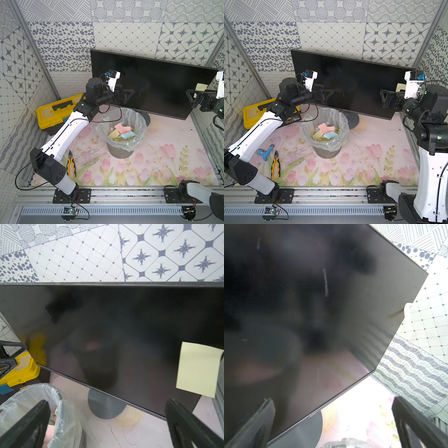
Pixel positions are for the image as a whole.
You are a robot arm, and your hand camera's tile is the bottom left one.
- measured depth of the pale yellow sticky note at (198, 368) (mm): 197
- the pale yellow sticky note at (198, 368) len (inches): 2.9
